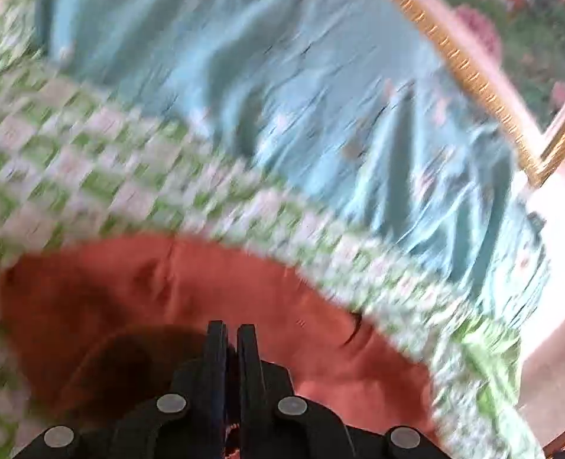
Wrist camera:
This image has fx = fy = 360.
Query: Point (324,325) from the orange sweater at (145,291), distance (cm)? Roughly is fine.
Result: 28 cm
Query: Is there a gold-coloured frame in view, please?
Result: Yes, at the upper right.
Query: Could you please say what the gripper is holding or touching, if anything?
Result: The black jaws are over the rust-red cloth, but it isn't clear whether they are touching or holding it.
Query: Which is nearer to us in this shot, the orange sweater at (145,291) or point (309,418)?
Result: Point (309,418)
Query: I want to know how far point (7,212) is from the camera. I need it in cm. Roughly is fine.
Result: 27 cm
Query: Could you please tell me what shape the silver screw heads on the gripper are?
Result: The silver screw heads are round.
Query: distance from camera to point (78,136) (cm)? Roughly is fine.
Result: 38 cm
